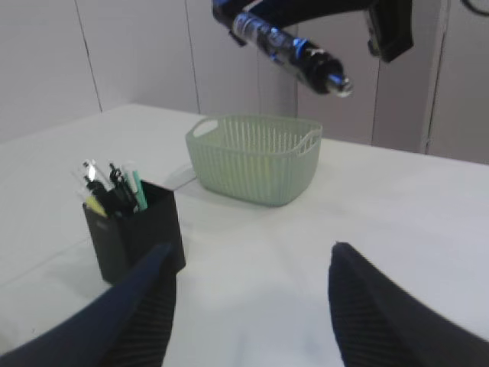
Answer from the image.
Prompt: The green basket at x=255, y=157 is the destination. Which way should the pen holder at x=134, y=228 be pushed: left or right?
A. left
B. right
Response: B. right

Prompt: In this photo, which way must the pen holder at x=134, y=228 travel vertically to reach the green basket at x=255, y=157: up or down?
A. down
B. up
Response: B. up

